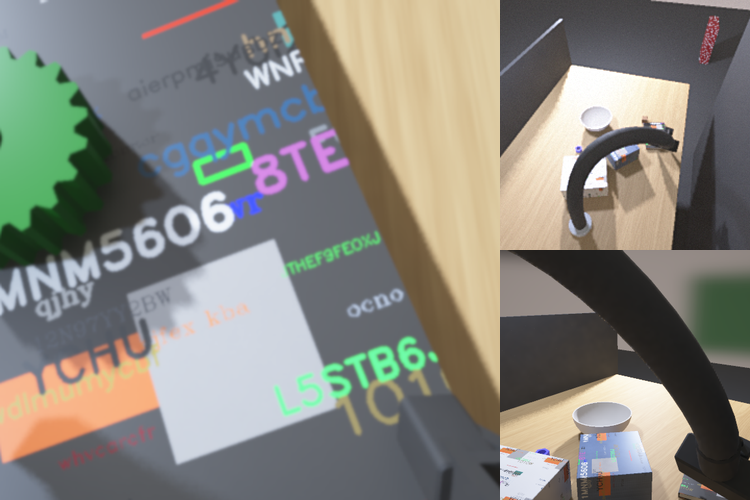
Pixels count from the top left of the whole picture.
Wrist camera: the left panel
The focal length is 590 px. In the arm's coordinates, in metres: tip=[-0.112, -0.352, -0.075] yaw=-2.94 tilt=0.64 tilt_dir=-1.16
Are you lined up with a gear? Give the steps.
Gear: at (8, 182)
Going straight down, the gripper lands at: (185, 431)
Gap right in the image ≈ -0.029 m
Gap up in the image ≈ 0.046 m
Image right, in the arm's axes = (cos(yaw), sin(yaw)) = (cos(-2.94), sin(-2.94)) = (-0.980, -0.200)
Image up, in the arm's axes = (-sin(yaw), cos(yaw)) = (0.200, -0.980)
Move = gap right × image right + gap up × image up = -0.029 × (-0.980, -0.200) + 0.046 × (0.200, -0.980) = (0.038, -0.039) m
New position = tip + move = (-0.112, -0.352) + (0.038, -0.039) = (-0.074, -0.391) m
Length of the move = √(0.038² + (-0.039)²) = 0.054 m
Lined up (within 0.02 m)? 0.054 ≥ 0.02, so no
